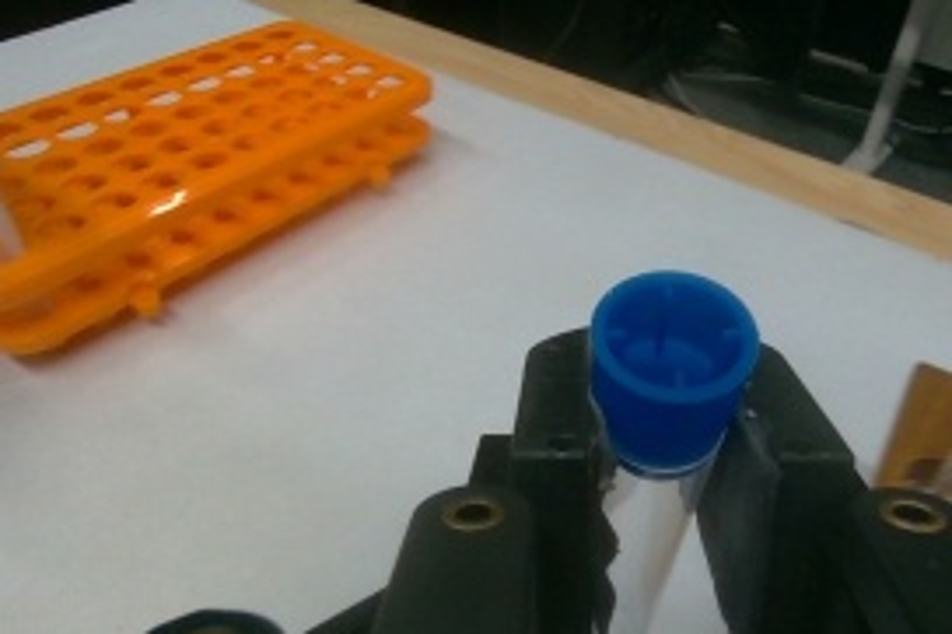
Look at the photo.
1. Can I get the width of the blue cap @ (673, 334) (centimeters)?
1.7 cm
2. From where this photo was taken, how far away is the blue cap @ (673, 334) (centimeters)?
9.1 cm
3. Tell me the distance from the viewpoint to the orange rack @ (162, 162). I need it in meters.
0.334 m
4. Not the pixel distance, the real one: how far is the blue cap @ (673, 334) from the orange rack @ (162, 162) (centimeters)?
32.1 cm
